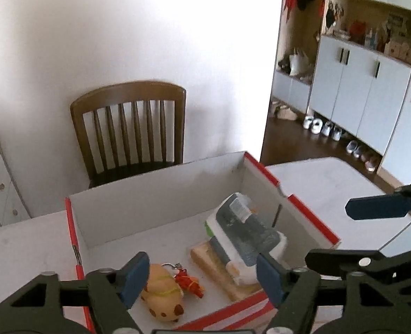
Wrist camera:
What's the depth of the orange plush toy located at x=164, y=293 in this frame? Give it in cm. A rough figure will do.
27
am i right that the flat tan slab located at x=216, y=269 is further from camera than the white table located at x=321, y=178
Nope
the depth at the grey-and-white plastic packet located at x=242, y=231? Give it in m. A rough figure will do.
0.32
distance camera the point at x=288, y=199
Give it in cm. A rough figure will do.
33
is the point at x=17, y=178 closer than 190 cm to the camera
Yep
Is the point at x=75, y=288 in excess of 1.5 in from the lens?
Yep
